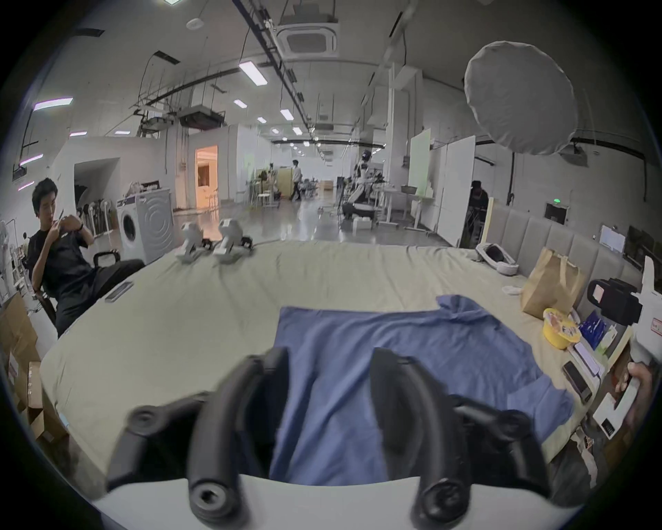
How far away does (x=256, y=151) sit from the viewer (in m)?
6.276

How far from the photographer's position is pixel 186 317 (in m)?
0.419

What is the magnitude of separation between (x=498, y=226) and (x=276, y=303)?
52.64 inches

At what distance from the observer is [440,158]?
3.065 meters

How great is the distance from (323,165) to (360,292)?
7.092m

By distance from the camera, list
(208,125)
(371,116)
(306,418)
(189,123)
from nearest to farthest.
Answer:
(306,418) → (189,123) → (208,125) → (371,116)

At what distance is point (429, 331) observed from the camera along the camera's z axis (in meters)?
0.437

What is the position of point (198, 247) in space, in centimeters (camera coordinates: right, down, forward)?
(-67.5, -9.6, 84.9)

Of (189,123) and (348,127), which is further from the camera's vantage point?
(348,127)

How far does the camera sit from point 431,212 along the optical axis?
11.869 ft

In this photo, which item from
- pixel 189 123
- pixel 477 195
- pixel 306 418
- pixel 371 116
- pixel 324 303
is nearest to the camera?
pixel 306 418

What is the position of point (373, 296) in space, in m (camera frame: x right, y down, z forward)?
(0.129, 0.092, 0.583)

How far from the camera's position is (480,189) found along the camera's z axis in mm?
3106

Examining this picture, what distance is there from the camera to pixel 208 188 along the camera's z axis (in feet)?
19.479

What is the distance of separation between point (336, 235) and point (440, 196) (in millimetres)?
2137

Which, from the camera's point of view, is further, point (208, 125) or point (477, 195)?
point (208, 125)

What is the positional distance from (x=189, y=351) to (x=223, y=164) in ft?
24.281

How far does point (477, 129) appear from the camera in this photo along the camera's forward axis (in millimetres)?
4772

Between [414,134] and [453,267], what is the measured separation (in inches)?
236.52

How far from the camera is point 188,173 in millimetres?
5472

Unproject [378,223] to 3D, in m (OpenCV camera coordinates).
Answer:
(0.978, -0.872, 3.905)

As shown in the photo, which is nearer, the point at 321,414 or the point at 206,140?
the point at 321,414

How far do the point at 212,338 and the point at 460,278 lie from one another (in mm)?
893
